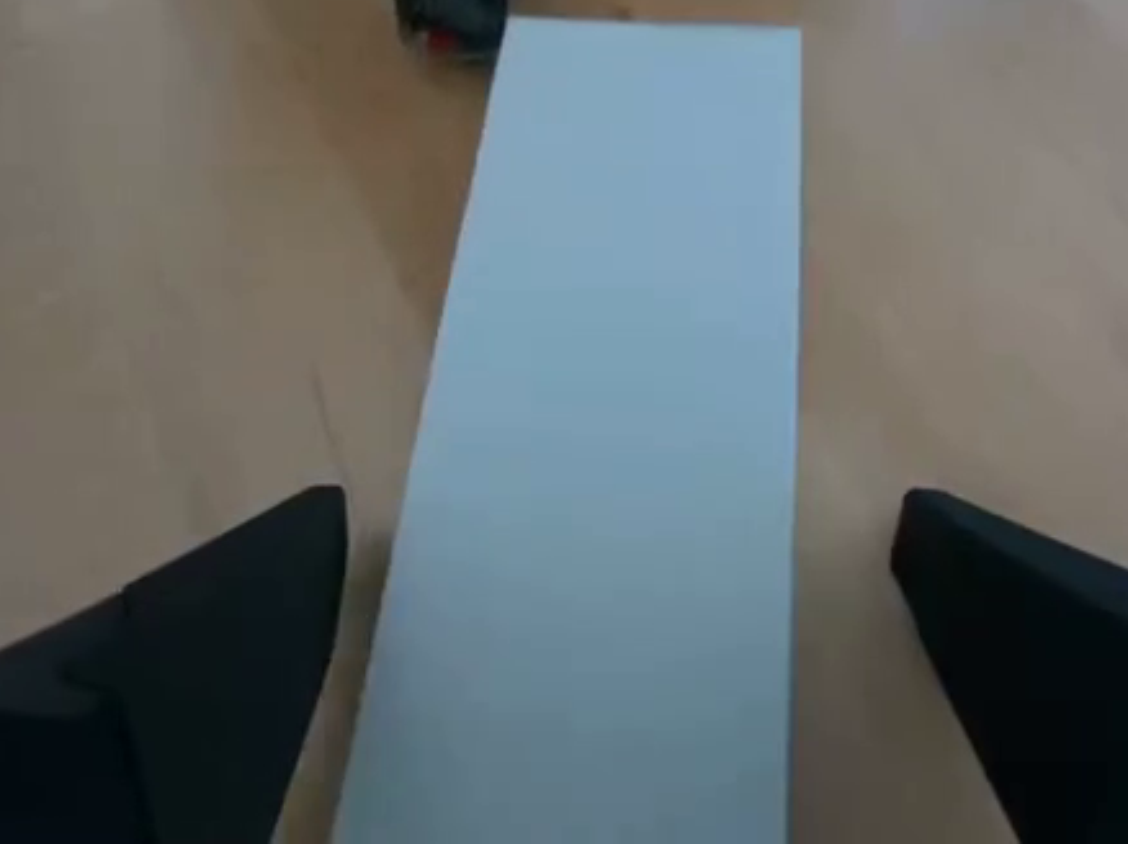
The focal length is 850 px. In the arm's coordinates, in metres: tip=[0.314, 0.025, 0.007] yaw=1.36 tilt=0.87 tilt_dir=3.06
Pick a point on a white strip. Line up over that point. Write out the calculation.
White strip: pixel (573, 716)
Spot straight below the gripper: (616, 527)
Offset right in the picture: about -0.005 m
Offset up in the picture: about -0.023 m
Picture right, in the arm's axes = (cos(yaw), sin(yaw)) = (cos(1.36), sin(1.36)) = (0.209, 0.978)
Picture up, in the arm's axes = (-sin(yaw), cos(yaw)) = (-0.978, 0.209)
Move = offset right * picture right + offset up * picture up = -0.005 * (0.209, 0.978) + (-0.023) * (-0.978, 0.209) = (0.021, -0.010) m
New position = tip + move = (0.314, 0.025) + (0.021, -0.010) = (0.335, 0.015) m
Distance to move = sqrt(0.021^2 + (-0.010)^2) = 0.023 m
Lined up before the move (within 0.02 m)? 0.023 >= 0.02, so no
